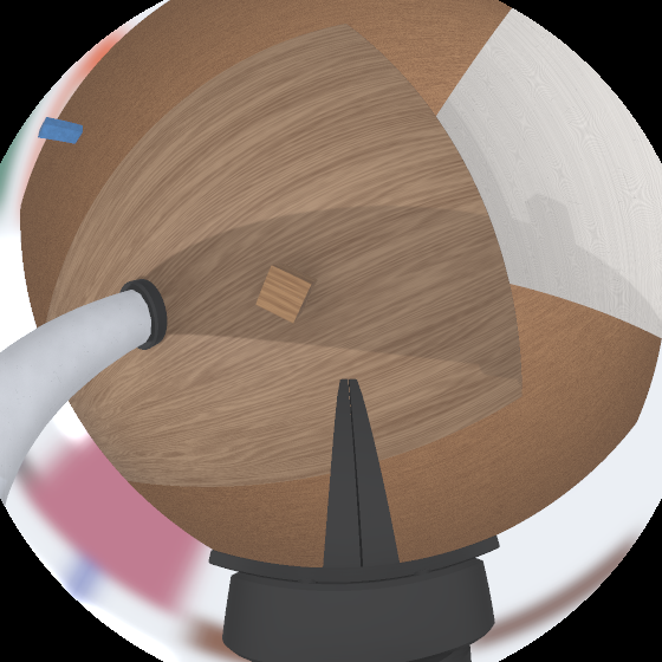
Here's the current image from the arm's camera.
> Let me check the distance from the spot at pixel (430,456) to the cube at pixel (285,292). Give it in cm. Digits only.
161.6
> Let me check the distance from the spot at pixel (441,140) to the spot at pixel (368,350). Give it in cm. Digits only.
22.8
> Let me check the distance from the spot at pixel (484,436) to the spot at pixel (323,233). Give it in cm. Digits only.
171.4
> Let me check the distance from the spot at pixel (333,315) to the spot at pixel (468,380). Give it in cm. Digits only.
16.9
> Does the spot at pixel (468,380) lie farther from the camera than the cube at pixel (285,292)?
yes
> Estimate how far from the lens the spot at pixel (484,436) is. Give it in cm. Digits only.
124.4
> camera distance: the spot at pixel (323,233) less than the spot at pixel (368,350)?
yes
